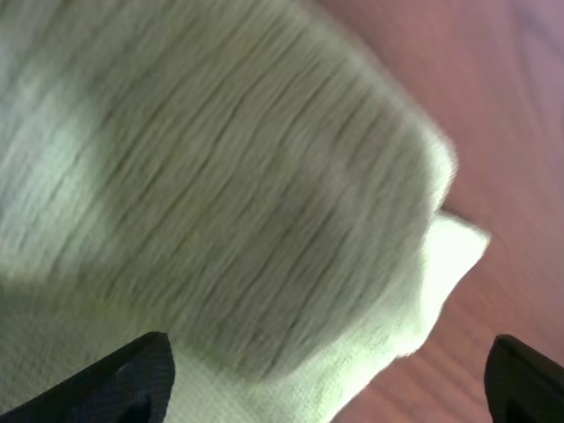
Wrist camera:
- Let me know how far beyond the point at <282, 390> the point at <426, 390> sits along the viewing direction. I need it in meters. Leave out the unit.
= 0.048
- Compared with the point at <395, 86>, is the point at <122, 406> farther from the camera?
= No.
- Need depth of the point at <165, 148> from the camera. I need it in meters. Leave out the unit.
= 0.092
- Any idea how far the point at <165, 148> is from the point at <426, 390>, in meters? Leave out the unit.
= 0.171
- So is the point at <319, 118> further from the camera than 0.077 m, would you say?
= Yes.
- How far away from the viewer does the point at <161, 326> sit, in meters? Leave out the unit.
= 0.105
